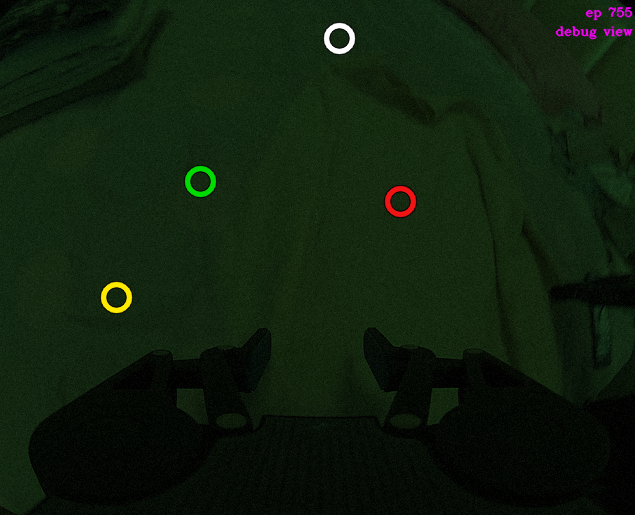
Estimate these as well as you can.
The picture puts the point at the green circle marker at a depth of 0.231 meters.
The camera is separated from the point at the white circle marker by 0.391 meters.
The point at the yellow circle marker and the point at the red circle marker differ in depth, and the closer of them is the point at the yellow circle marker.
